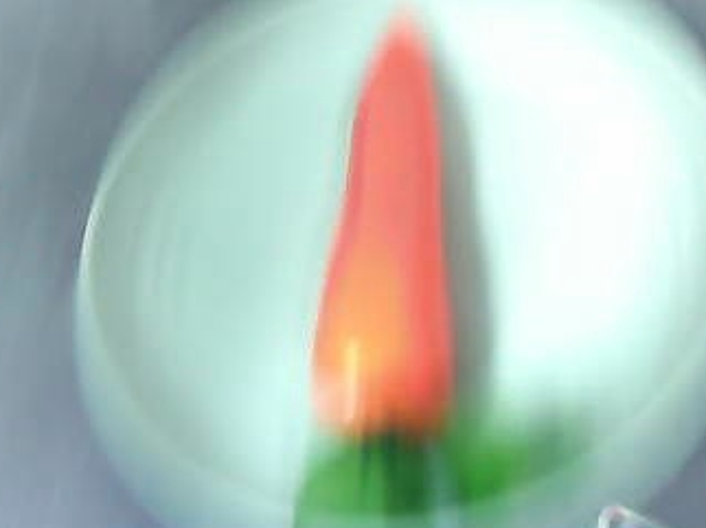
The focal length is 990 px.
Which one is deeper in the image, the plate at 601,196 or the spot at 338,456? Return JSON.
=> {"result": "plate at 601,196"}
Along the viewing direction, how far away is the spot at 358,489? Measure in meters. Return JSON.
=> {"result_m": 0.255}
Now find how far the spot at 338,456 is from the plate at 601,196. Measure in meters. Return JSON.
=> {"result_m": 0.112}
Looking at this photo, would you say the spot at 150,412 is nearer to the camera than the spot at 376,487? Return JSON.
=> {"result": false}
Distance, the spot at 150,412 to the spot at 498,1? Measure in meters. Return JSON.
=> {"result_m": 0.172}
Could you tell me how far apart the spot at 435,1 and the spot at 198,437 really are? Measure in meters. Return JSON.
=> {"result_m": 0.161}
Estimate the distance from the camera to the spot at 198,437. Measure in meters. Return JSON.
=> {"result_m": 0.312}
